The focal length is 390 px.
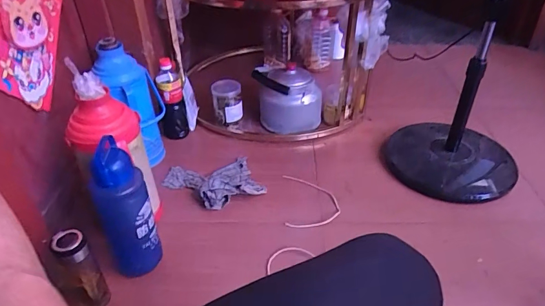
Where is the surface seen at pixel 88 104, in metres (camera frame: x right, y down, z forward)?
(-0.381, -0.101, 0.818)

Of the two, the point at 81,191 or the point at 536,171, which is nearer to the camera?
the point at 81,191

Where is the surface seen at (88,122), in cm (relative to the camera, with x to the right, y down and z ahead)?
(-37.8, -6.2, 80.9)

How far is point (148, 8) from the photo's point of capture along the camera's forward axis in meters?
1.062

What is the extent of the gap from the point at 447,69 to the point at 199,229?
0.928 m

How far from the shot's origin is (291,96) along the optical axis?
1.194 meters

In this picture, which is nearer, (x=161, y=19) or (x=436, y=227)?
(x=436, y=227)

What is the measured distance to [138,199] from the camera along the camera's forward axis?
78.3cm

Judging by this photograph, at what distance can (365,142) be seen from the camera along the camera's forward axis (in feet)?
4.088

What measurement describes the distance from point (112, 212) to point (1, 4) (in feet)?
1.446

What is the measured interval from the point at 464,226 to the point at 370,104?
1.678ft

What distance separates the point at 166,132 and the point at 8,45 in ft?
1.758

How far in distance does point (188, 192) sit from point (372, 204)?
0.493m

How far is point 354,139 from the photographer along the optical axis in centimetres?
125.2

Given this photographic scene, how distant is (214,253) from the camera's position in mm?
894

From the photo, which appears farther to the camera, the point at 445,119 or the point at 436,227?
the point at 445,119

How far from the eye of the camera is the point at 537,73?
4.829 feet

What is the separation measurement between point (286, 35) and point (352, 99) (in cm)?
43.1

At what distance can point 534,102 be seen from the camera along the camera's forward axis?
1391 mm

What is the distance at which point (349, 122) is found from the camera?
1299 mm

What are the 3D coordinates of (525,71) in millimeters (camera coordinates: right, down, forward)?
(945, -302, 1472)

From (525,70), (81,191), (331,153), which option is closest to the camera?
(81,191)

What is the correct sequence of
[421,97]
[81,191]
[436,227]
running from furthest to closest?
[421,97]
[81,191]
[436,227]
